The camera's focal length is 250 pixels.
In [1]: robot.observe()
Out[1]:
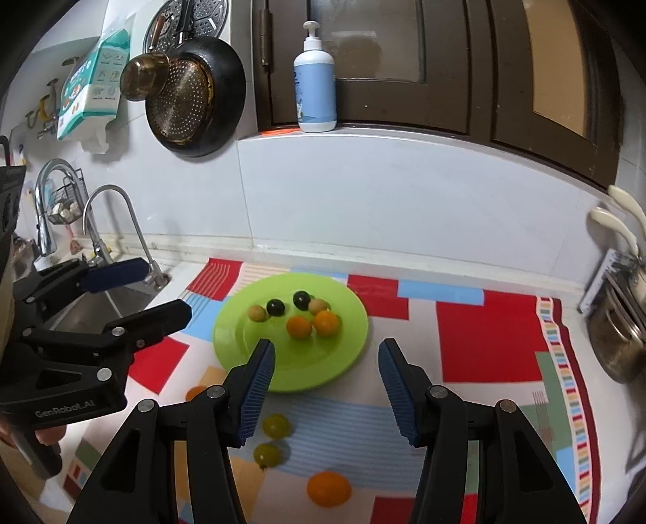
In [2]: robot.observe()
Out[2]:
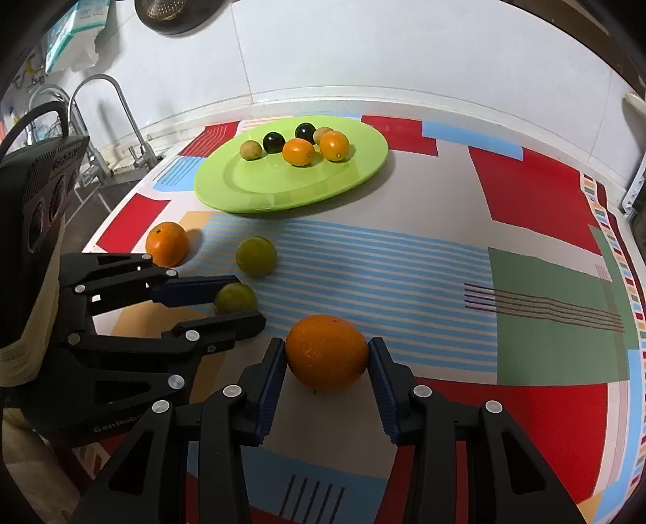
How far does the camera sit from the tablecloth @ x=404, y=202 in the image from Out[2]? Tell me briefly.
It's roughly 0.206 m from the lens.

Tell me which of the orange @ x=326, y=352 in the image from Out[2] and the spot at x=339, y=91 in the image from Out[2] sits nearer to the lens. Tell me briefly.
The orange @ x=326, y=352 in the image from Out[2].

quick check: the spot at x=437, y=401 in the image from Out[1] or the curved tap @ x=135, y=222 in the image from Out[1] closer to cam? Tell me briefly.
The nearer one is the spot at x=437, y=401 in the image from Out[1].

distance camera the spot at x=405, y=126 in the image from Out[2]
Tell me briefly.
Roughly 0.281 m.

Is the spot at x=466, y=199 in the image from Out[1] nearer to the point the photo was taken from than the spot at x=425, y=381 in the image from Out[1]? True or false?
false

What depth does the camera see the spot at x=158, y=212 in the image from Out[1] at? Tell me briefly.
The spot at x=158, y=212 in the image from Out[1] sits about 0.469 m away.

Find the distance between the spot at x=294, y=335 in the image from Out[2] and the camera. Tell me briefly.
Estimated at 0.113 m.

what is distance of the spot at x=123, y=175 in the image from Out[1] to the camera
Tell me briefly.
Somewhere near 0.424 m.

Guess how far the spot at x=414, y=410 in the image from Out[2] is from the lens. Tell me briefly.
The camera is 0.072 m from the spot at x=414, y=410 in the image from Out[2].

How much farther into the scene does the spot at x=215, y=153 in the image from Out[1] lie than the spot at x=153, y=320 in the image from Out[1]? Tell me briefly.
It's 0.259 m farther away.

